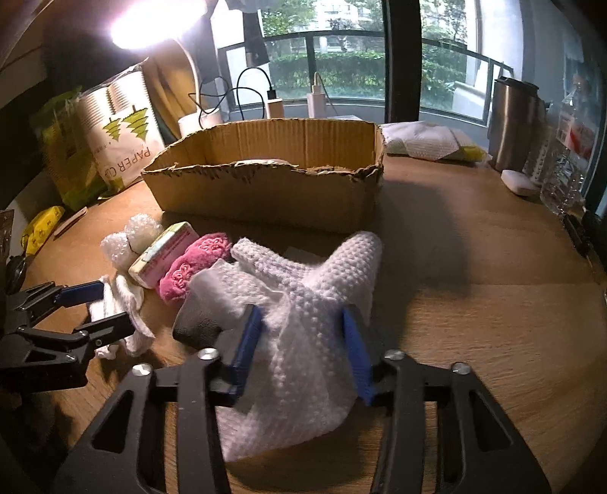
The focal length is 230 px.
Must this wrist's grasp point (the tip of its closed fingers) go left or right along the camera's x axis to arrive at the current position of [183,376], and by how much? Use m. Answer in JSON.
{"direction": "left", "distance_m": 0.040}

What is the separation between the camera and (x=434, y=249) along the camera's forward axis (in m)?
0.182

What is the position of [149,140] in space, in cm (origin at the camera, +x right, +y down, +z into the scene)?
(-27.8, -19.8, 33.1)

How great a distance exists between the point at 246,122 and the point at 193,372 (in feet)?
0.984

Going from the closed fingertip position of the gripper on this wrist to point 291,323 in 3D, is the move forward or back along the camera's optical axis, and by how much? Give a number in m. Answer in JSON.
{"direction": "back", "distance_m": 0.029}

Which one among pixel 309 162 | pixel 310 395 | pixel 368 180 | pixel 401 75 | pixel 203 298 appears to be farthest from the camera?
pixel 401 75

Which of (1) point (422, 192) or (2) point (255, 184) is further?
(1) point (422, 192)

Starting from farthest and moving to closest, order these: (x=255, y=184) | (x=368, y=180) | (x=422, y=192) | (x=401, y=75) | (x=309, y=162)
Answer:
(x=401, y=75), (x=309, y=162), (x=422, y=192), (x=255, y=184), (x=368, y=180)

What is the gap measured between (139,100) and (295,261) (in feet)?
1.316

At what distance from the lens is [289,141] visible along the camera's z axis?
0.276m

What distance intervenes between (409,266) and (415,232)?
0.145 ft

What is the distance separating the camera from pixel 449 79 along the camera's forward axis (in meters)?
1.335

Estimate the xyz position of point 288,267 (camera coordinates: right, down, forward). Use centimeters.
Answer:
(-0.7, 1.1, 13.7)

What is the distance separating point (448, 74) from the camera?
4.288 feet

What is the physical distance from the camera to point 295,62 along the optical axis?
55.79 inches

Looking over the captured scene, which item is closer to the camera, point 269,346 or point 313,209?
point 269,346

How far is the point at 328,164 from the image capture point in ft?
0.915

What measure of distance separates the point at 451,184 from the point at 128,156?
20.52 inches

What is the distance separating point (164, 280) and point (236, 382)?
0.380 ft

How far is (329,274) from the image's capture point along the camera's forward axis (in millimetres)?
128

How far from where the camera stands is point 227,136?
297 millimetres

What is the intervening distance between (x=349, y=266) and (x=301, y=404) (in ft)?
0.265

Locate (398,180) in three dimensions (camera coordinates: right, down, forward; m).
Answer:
(0.123, -0.084, 0.264)

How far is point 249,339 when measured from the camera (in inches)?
3.51

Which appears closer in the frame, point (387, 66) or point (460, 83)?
point (387, 66)

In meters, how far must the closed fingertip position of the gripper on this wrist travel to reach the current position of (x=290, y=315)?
0.028

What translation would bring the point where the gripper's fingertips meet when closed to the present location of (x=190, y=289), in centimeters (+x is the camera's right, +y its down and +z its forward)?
(-7.4, -0.9, 1.3)
